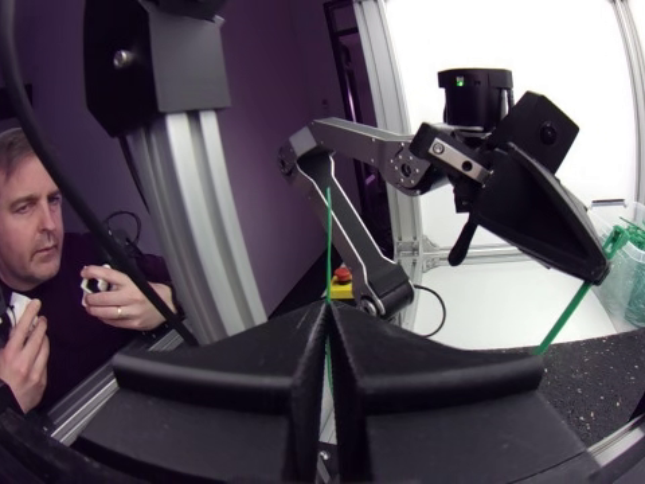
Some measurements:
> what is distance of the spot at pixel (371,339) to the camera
About 65 millimeters.
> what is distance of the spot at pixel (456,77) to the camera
About 205 millimeters.
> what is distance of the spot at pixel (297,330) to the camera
About 76 millimeters.
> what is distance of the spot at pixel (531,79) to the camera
About 546 millimeters.
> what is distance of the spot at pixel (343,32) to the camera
About 2429 millimeters.
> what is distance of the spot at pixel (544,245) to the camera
About 118 millimeters.
